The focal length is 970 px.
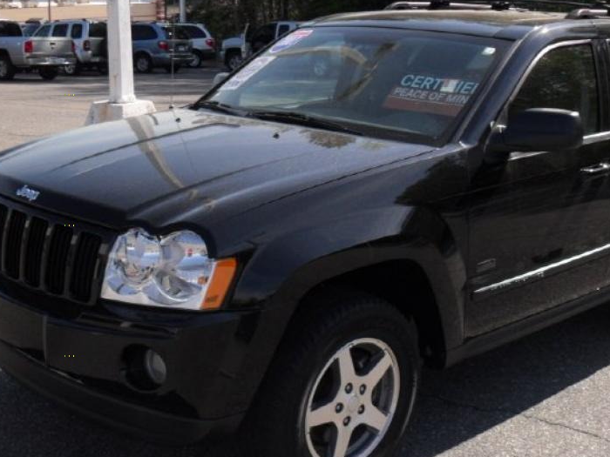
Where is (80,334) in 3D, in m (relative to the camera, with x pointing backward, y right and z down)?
(-3.14, -0.72, 0.34)

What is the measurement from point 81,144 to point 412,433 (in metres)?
1.85

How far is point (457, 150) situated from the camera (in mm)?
3834

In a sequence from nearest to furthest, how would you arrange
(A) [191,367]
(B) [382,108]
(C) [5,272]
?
(A) [191,367] → (C) [5,272] → (B) [382,108]

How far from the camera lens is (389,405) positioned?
3657 millimetres

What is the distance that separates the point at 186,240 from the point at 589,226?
2186mm

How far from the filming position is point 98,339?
310cm

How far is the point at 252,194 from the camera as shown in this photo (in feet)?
10.8

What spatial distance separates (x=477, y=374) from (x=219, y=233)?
2179 millimetres

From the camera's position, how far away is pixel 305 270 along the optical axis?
3194mm

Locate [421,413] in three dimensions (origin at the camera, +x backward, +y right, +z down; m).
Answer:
(-4.31, 0.52, 0.83)

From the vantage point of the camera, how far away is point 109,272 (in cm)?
317

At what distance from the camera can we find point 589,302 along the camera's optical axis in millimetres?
4672

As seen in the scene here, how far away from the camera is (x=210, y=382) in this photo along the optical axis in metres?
3.05

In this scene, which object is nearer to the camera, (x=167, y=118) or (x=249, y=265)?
(x=249, y=265)

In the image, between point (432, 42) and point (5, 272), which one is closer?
point (5, 272)

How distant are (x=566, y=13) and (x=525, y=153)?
1.19 meters

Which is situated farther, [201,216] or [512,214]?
[512,214]

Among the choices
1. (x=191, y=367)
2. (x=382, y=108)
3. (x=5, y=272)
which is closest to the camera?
(x=191, y=367)

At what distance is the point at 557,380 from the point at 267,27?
2939cm

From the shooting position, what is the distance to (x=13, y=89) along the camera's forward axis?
80.1ft

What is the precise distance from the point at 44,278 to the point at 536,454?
81.6 inches

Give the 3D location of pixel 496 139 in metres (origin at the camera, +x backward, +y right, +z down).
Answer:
(-3.96, 0.78, -0.36)
